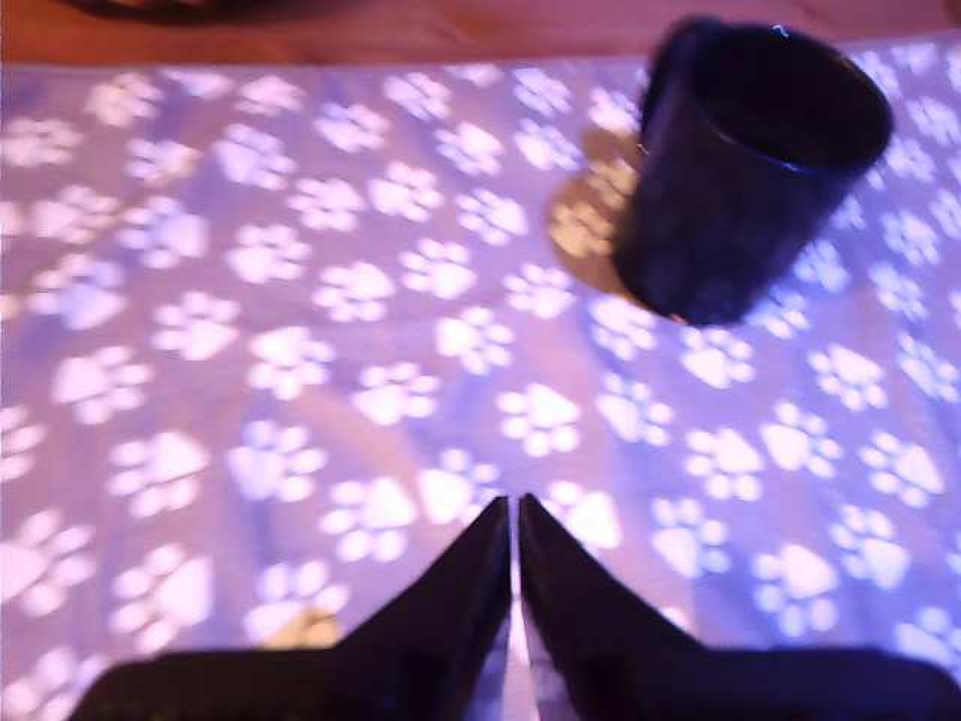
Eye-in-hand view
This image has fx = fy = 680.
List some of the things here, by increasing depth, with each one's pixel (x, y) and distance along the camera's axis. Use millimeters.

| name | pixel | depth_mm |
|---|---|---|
| paw print cloth | [274, 340] | 279 |
| black mug | [751, 135] | 301 |

